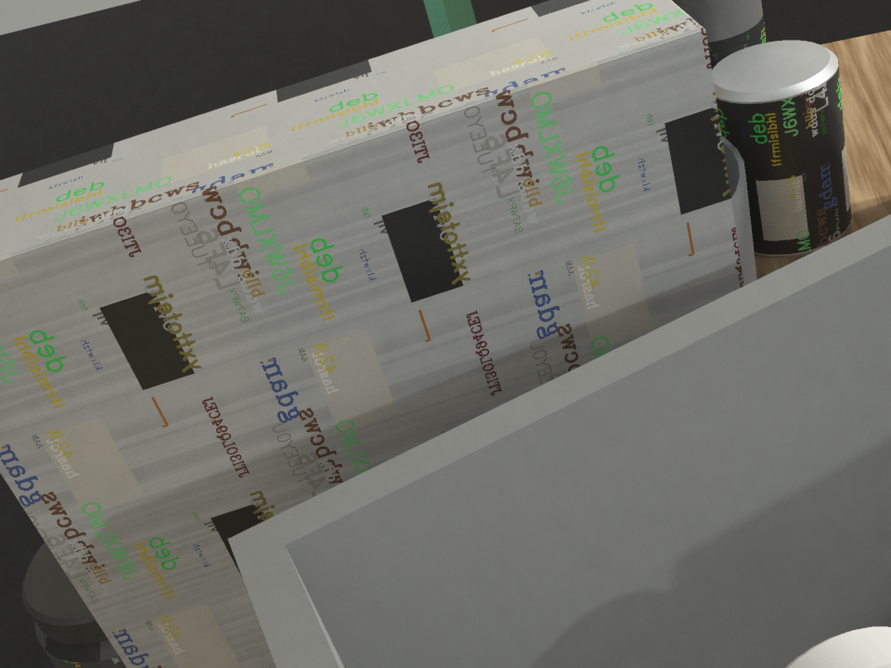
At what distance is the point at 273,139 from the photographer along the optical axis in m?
0.31

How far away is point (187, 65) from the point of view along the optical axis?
424.0cm

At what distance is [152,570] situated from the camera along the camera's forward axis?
0.35m

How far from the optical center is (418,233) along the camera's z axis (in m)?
0.31

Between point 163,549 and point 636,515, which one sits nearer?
point 636,515

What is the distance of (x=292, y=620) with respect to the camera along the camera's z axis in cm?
25.0

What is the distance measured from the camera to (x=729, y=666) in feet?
1.17

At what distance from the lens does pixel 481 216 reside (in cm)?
30.9

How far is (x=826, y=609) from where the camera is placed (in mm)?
362

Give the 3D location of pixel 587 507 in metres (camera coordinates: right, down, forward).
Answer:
(0.037, 0.045, 0.302)

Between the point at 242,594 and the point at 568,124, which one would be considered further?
the point at 242,594

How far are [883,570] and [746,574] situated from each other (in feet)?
0.18

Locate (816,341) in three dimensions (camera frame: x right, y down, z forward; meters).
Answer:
(0.099, 0.002, 0.308)

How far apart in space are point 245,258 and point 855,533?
0.20 meters

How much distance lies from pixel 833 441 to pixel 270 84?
12.045 ft

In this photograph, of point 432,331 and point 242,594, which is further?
point 242,594

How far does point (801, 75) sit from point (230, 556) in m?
0.44
